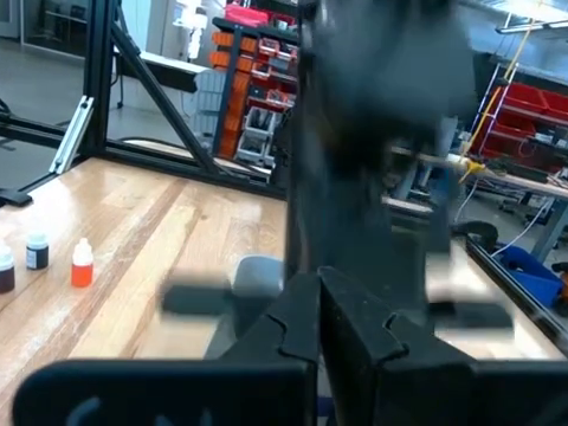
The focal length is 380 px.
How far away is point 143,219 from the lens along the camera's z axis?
0.53 meters

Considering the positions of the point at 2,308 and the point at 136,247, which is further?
the point at 136,247

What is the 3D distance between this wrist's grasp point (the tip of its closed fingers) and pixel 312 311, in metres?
0.03

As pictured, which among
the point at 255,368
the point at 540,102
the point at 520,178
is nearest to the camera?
the point at 255,368

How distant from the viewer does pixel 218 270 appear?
1.502 feet

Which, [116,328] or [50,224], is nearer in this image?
[116,328]

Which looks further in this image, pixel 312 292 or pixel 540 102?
pixel 540 102

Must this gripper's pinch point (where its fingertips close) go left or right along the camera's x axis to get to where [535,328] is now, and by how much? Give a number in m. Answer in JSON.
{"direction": "right", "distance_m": 0.329}

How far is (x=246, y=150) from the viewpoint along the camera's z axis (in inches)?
92.78

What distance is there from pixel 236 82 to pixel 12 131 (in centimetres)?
186.3

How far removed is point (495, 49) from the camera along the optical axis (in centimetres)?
436.3

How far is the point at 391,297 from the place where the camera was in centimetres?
15.9

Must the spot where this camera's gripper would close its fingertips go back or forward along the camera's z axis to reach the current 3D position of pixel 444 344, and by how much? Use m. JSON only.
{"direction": "back", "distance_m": 0.045}

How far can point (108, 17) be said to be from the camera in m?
0.61

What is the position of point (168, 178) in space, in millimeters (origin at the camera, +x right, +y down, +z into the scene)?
(-209, -63, 693)

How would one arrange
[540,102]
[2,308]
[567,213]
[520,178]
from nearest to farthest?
[2,308], [520,178], [567,213], [540,102]

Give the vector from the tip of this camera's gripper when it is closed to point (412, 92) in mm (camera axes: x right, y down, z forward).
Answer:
(41, -67, 43)

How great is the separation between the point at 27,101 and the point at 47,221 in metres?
3.52

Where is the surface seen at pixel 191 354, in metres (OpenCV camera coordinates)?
(-0.080, 0.122, 0.329)

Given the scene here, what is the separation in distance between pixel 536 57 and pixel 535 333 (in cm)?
494.7

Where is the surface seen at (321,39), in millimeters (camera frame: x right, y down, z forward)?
(15, -69, 153)

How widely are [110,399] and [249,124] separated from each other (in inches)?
91.53

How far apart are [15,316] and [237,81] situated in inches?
89.57

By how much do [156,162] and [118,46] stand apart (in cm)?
20.2

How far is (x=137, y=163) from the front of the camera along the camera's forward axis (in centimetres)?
70.4

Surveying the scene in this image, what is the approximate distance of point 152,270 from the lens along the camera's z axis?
42.5 centimetres

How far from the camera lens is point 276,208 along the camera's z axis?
68.1 cm
